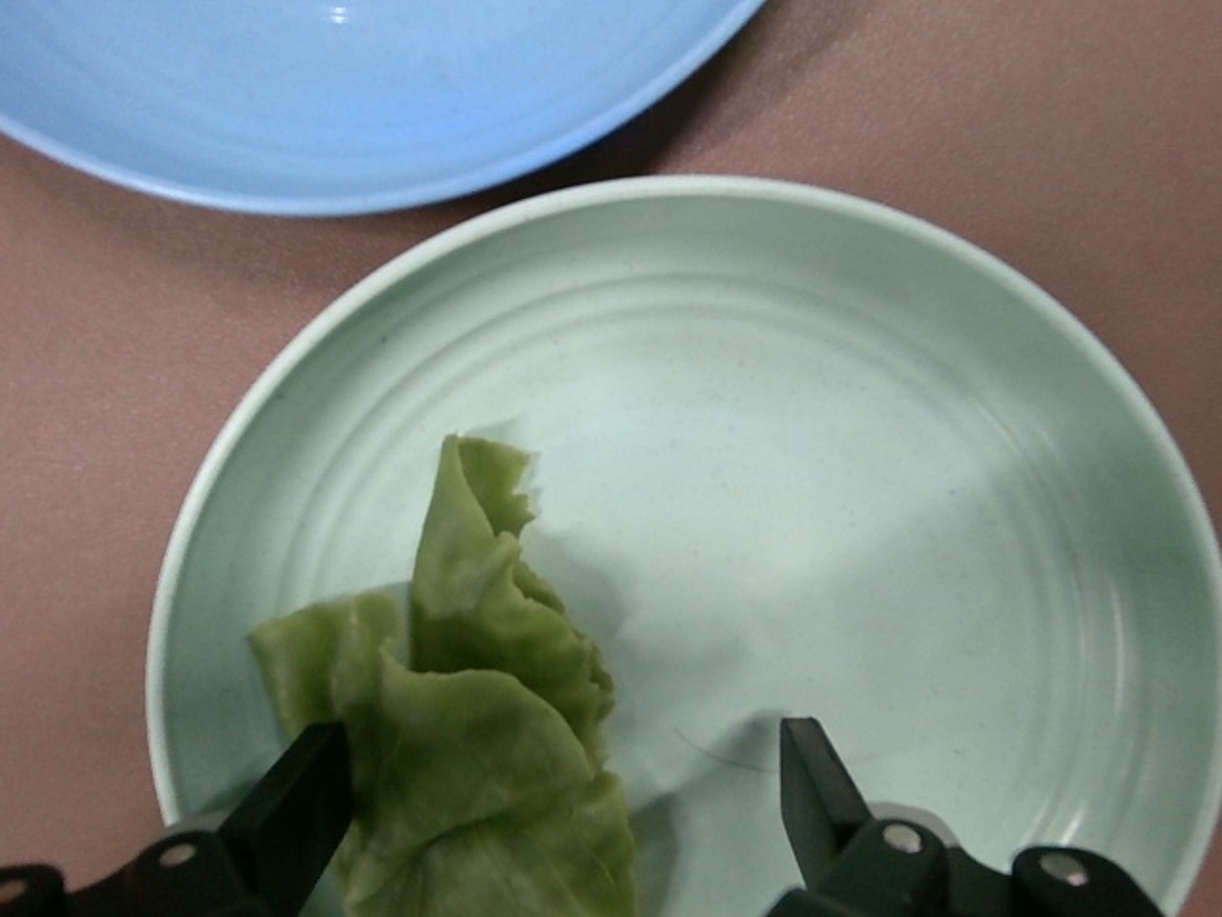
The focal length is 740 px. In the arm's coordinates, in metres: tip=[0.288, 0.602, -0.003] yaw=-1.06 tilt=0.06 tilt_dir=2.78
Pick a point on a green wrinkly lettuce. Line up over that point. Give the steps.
Green wrinkly lettuce: at (468, 734)
Spot straight below the gripper: (567, 730)
Gap right in the image ≈ -0.014 m
Gap up in the image ≈ 0.017 m
Image right, in the arm's axes = (cos(yaw), sin(yaw)) = (cos(-1.06), sin(-1.06)) = (0.489, -0.872)
Image up, in the arm's axes = (-sin(yaw), cos(yaw)) = (0.872, 0.489)
Move = gap right × image right + gap up × image up = -0.014 × (0.489, -0.872) + 0.017 × (0.872, 0.489) = (0.008, 0.021) m
Goal = tip + move = (0.288, 0.602) + (0.008, 0.021) = (0.296, 0.623) m
Length of the move = √(0.008² + 0.021²) = 0.022 m
Lined up before the move (within 0.02 m)? 0.022 ≥ 0.02, so no
